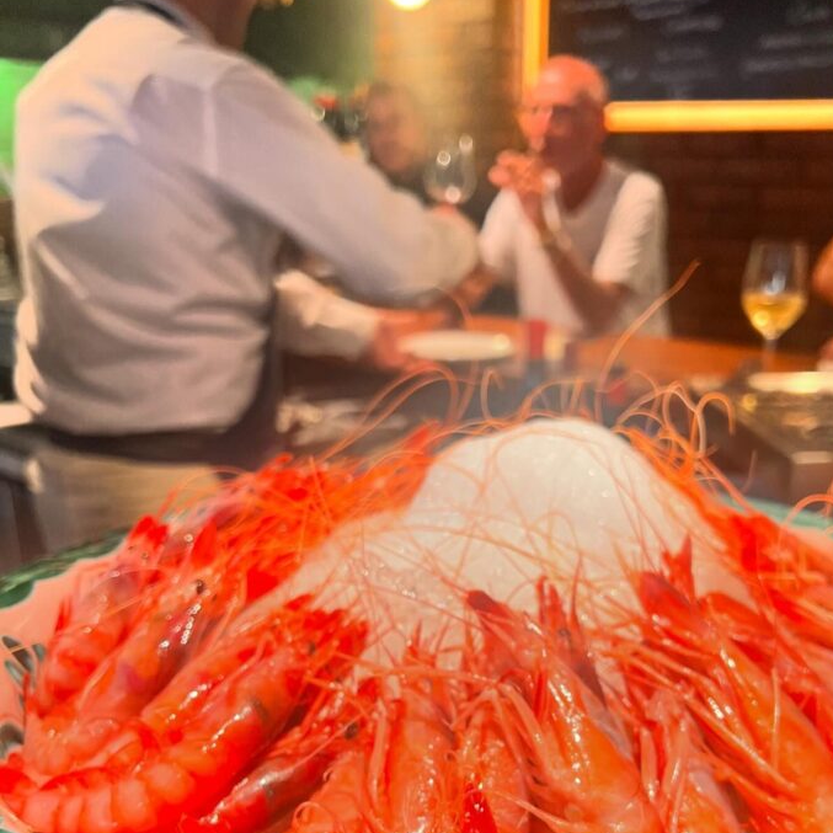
* **the white dress shirt seen at column 186, row 225 ↔ the stemmed glass seen at column 775, row 289 distance (m):** 1.19
* **the stemmed glass seen at column 775, row 289 depth from viewpoint (m):** 2.64
* **point column 731, row 265/point column 21, row 454 closer to camera:** point column 21, row 454
* **sensor-to-white dress shirt seen at column 186, row 225 distance (m):** 1.87
* **Euclidean distance point column 21, row 454 to point column 556, row 758 (m):** 0.89
* **lens-to-point column 203, row 183 distance (m):** 1.86
